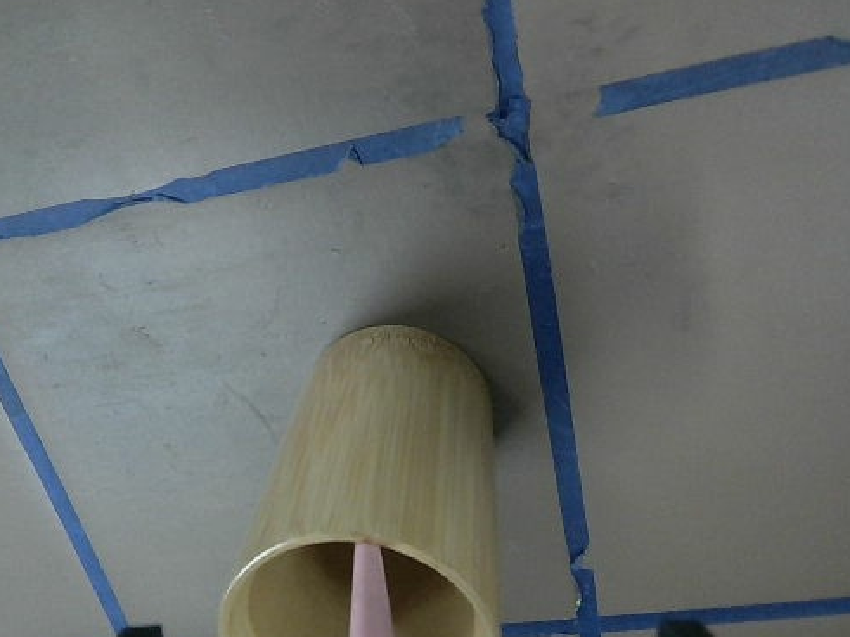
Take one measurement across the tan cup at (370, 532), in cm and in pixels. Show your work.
Physical size ≈ 7.2 cm
Endpoints: (267, 493), (496, 580)
Size in the image = √((496 - 267)² + (580 - 493)²) = 245 px
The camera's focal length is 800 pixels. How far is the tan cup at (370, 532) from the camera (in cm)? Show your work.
Depth = focal length · physical size / size in the image = 800 · 7.2 / 245 = 23.5 cm
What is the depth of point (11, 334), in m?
0.347
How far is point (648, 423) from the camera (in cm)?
32.4
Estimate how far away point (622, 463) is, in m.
0.334
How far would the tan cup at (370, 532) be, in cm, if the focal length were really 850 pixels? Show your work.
Depth = focal length · physical size / size in the image = 850 · 7.2 / 245 = 25.0 cm
